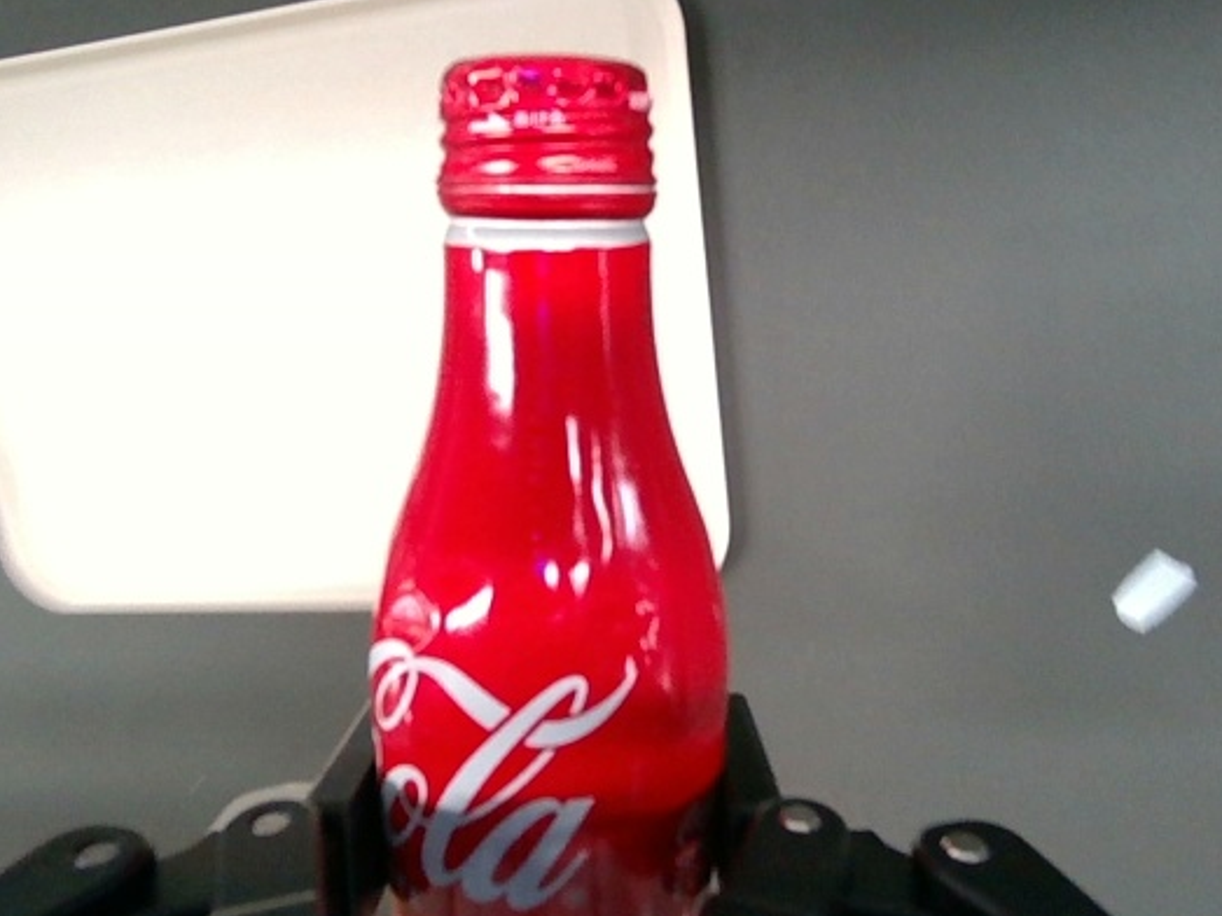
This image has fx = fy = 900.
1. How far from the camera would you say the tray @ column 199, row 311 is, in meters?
0.416 meters
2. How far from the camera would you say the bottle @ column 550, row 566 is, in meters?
0.104 meters
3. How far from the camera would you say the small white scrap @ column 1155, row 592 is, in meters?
0.358 meters
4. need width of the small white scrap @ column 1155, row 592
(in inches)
0.9 inches
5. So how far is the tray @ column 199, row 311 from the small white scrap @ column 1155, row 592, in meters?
0.430 meters
